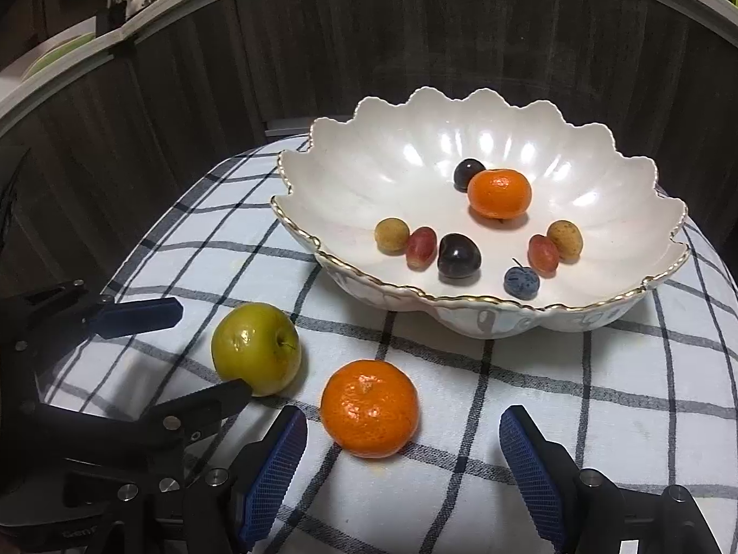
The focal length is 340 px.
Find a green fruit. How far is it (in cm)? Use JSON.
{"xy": [255, 343], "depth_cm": 14.6}
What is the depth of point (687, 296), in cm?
19.2
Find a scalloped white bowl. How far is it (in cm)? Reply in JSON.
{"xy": [388, 162], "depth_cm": 27.9}
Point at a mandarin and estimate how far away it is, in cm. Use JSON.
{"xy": [370, 411], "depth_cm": 13.2}
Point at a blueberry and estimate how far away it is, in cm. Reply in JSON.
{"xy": [466, 169], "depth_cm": 25.1}
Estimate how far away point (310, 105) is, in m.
0.529
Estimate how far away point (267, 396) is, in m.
0.170
